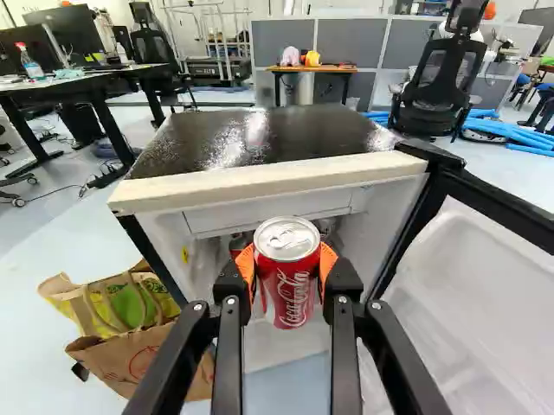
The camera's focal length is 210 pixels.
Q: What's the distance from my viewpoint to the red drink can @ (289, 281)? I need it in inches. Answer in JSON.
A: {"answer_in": 6.7}
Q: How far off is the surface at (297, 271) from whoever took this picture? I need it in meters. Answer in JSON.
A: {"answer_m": 0.165}
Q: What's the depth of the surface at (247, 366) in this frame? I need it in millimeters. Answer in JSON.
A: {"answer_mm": 742}
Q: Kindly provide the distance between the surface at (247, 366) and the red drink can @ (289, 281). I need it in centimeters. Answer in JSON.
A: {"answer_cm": 76.8}
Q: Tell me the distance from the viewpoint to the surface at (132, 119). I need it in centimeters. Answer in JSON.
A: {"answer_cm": 326.9}
